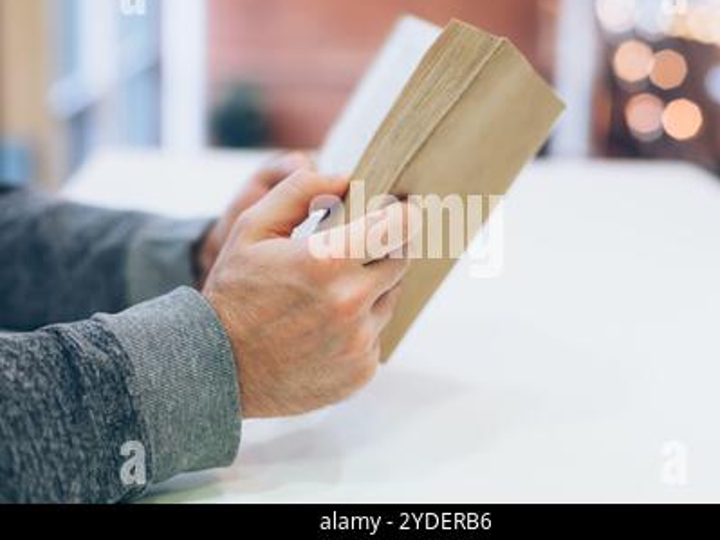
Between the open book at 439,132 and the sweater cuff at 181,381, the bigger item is the open book.
